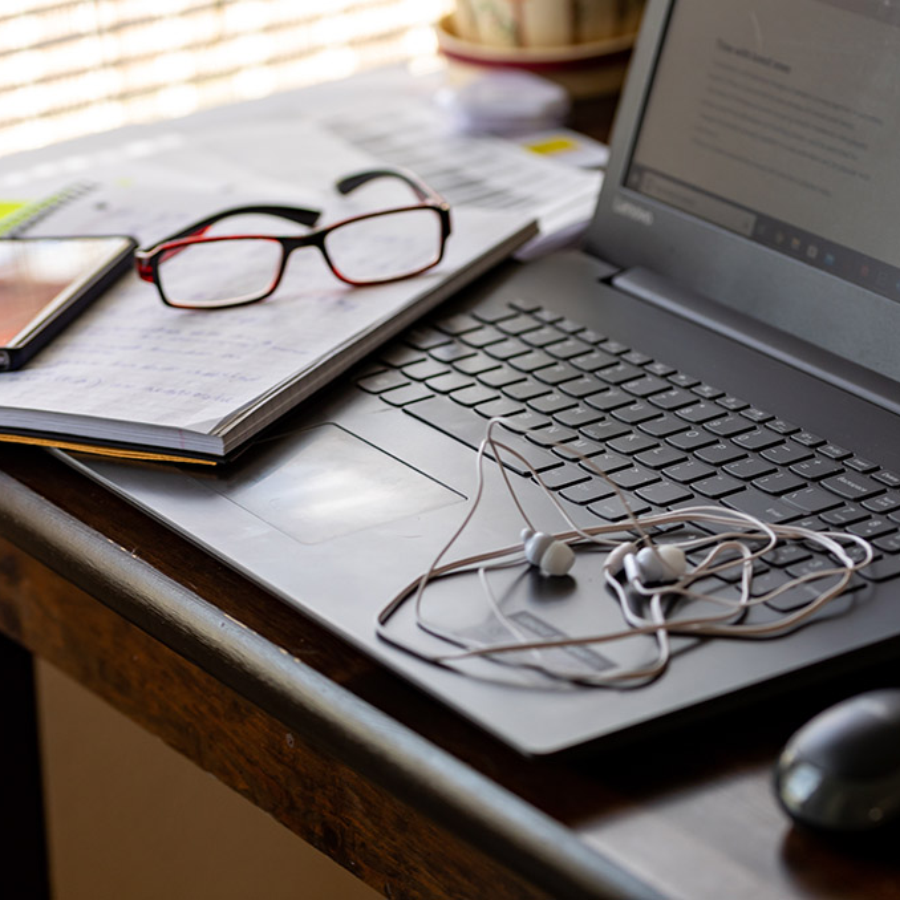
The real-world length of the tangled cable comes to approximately 0.17 meters.
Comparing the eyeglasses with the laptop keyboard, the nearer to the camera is the laptop keyboard.
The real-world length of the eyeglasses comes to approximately 0.15 meters.
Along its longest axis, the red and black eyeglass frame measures 0.15 meters.
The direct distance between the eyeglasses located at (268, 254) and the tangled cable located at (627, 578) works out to 0.34 meters.
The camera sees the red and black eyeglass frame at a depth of 0.98 meters.
